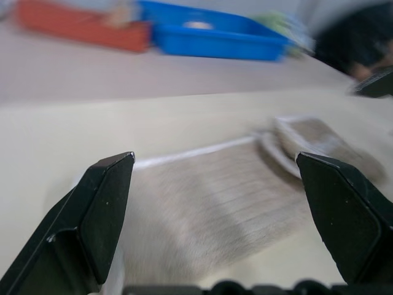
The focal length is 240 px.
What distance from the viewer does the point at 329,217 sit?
0.080 meters

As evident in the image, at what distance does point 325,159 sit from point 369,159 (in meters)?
0.283

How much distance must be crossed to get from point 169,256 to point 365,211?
132 millimetres

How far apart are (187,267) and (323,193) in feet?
0.372

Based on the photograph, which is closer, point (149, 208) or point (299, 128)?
point (149, 208)

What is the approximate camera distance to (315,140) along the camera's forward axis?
1.003 feet

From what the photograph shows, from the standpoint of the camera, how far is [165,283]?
15.1 centimetres

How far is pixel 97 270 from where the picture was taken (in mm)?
66

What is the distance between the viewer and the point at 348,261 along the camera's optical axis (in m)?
0.070

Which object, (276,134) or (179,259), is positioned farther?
(276,134)

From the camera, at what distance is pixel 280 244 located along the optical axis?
190 millimetres

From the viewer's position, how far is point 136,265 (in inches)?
6.16

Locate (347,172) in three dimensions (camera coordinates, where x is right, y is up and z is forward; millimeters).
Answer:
(48, -8, 76)

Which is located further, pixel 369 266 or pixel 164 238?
pixel 164 238

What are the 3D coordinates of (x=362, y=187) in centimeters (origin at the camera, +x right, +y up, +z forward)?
(4.8, -1.1, 6.9)

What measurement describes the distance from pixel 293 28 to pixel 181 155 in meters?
0.659

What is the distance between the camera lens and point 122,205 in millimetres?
89
